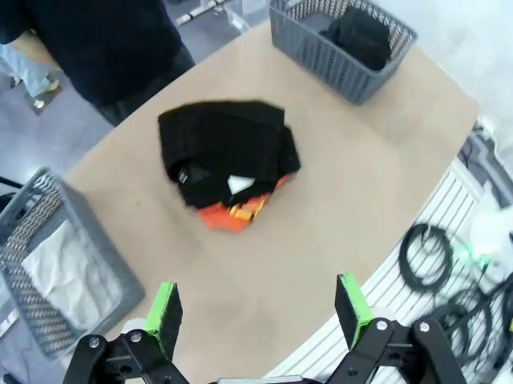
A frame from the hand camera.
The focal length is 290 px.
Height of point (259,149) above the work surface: 10 cm
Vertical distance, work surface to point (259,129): 9 cm
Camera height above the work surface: 53 cm
